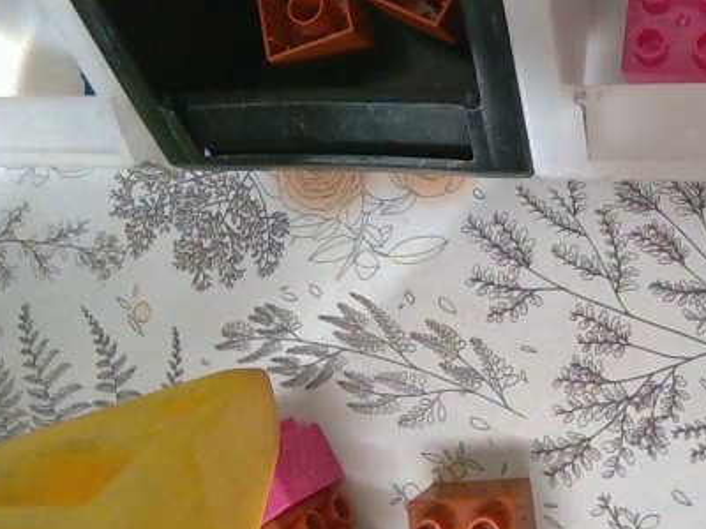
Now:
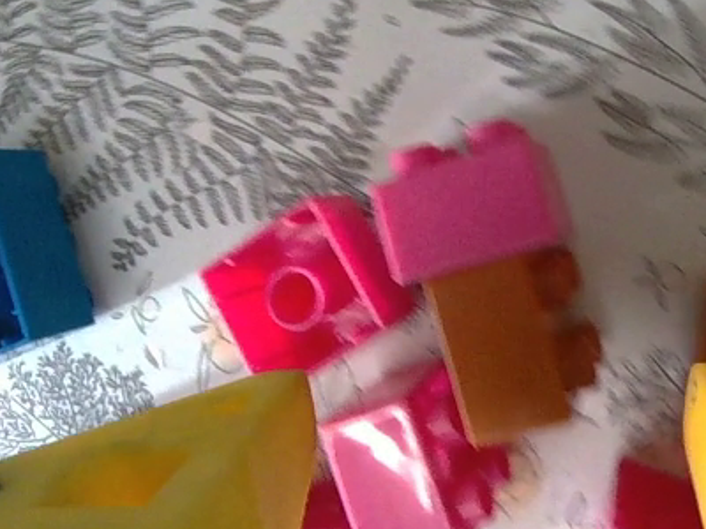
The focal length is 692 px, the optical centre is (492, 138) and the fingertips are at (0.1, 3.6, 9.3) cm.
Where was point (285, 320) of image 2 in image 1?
out of view
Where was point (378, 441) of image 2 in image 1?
out of view
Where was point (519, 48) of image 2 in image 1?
[284, 360]
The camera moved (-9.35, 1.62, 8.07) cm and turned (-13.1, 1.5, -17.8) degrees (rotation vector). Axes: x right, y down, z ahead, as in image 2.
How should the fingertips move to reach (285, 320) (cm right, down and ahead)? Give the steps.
Same point in image 1: out of view, so can't triangulate
Depth: about 14.3 cm
Right of the camera = (x - centre x) * depth / focal length = (285 - 492) * 14.3 / 692 = -4.3 cm
Down from the camera = (y - centre y) * depth / focal length = (320 - 138) * 14.3 / 692 = 3.8 cm
Offset = (right, down, depth) - fingertips = (-4.3, 3.8, 14.3) - (0.1, 3.6, 9.3) = (-4.4, 0.2, 5.0) cm
Between the fingers? no
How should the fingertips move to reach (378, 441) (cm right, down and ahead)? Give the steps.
Same point in image 1: out of view, so can't triangulate
Depth: about 12.7 cm
Right of the camera = (x - centre x) * depth / focal length = (378 - 492) * 12.7 / 692 = -2.1 cm
Down from the camera = (y - centre y) * depth / focal length = (441 - 138) * 12.7 / 692 = 5.6 cm
Offset = (right, down, depth) - fingertips = (-2.1, 5.6, 12.7) - (0.1, 3.6, 9.3) = (-2.2, 2.0, 3.4) cm
Between the fingers? no
